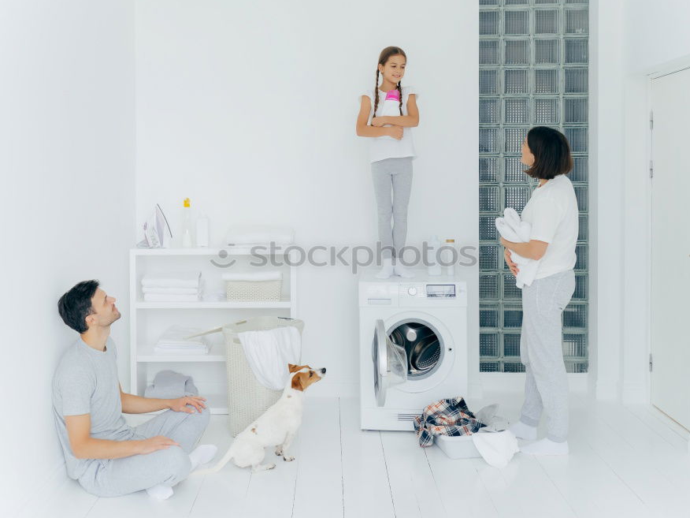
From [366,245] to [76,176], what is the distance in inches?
65.3

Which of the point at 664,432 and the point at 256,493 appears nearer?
the point at 256,493

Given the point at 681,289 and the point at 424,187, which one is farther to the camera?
the point at 424,187

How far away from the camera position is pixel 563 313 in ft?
13.4

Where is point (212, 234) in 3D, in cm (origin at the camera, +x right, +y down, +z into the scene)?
(-75, -14, 400)

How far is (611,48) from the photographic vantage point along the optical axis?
3.79 metres

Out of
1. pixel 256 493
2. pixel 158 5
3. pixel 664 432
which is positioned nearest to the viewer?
pixel 256 493

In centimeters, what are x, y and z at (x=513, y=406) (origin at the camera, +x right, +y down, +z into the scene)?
(89, 78, 375)

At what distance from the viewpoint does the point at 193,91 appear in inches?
156

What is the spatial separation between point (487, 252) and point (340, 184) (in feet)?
3.05

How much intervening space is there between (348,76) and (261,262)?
3.77 ft

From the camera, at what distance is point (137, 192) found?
13.0ft

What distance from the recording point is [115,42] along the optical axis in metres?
3.57

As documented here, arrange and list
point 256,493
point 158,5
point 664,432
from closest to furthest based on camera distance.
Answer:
point 256,493 < point 664,432 < point 158,5

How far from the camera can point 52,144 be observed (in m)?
2.68

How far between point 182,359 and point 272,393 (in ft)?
2.15

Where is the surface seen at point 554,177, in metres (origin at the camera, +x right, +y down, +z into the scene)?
(0.86, -0.34, 2.92)

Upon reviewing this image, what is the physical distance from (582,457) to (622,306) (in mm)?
1144

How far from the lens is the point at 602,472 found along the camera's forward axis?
9.17 feet

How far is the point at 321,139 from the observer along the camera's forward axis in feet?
13.1

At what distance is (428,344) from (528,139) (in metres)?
1.09

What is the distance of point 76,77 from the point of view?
9.81 ft

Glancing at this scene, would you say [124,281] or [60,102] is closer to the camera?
[60,102]
